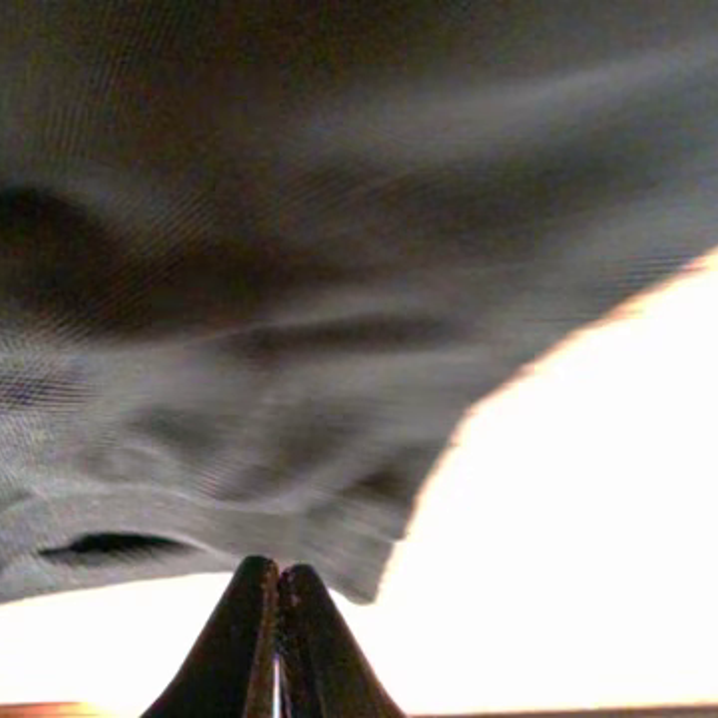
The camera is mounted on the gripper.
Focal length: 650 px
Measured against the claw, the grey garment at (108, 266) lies left.
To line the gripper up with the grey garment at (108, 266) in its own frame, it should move 2.3 centimeters to the left and 4.4 centimeters up.
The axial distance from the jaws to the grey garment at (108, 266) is 1.6 centimeters.
